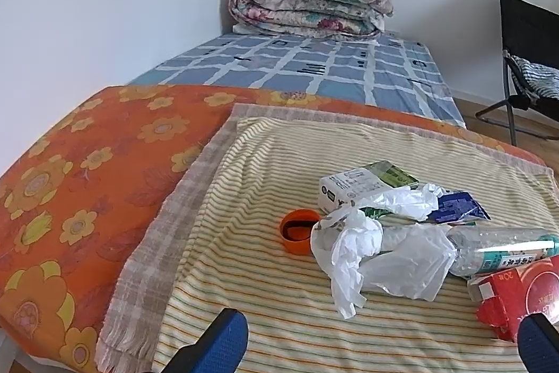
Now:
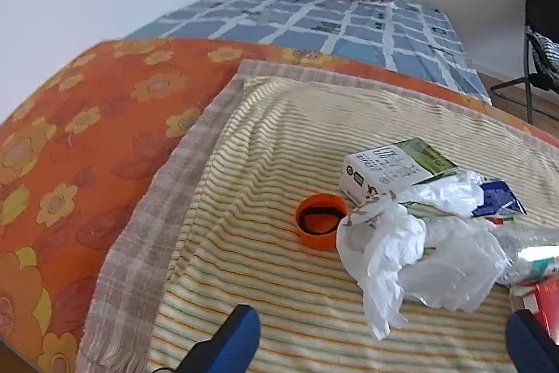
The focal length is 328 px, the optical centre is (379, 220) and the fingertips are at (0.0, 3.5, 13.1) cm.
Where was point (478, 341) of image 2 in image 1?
[441, 327]
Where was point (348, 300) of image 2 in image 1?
[324, 293]
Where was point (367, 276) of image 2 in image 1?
[332, 265]
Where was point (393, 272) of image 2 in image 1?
[355, 262]
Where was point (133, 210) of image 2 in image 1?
[147, 230]
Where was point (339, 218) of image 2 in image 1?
[312, 225]
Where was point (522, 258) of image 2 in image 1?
[474, 251]
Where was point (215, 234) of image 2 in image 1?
[214, 245]
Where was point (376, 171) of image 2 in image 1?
[345, 188]
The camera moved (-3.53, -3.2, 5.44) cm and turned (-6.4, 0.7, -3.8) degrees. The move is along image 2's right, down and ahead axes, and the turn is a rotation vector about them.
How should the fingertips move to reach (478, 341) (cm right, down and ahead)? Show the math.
Same point in image 1: (441, 327)
Lens distortion: too large to triangulate
Estimated depth ≈ 26.1 cm
Right of the camera ≈ 8.6 cm
Down from the camera ≈ 10.5 cm
Offset = (right, down, depth) − fingertips = (8.6, 10.5, 26.1) − (0.0, 3.5, 13.1) = (8.6, 7.0, 13.0) cm
If I closed now, would that point be between the fingertips? no
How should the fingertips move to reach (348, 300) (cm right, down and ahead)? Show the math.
Same point in image 1: (324, 293)
Lens distortion: small
With the camera's turn undone = (324, 293) rotated by (6.4, -0.7, 3.8) degrees = (317, 252)
Parallax in y = 252 − 300 = -48 px
Pixels from centre = 252 − 220 = 32 px
Depth = (focal length × move down − pixels from centre × move ahead) / parallax = (328 × (-3.2) − 32 × 5.44) / (-48) = (-1049.6 − 174.08) / (-48) = -1223.68 / (-48) = 25.5 cm
Right of the camera = (x − centre x) × depth / focal length = (348 − 379) × 25.5 / 328 = -2.4 cm
Down from the camera = (y − centre y) × depth / focal length = (300 − 220) × 25.5 / 328 = 6.2 cm
Offset = (right, down, depth) − fingertips = (-2.4, 6.2, 25.5) − (0.0, 3.5, 13.1) = (-2.4, 2.7, 12.4) cm
If I closed now, would that point be between the fingertips? no
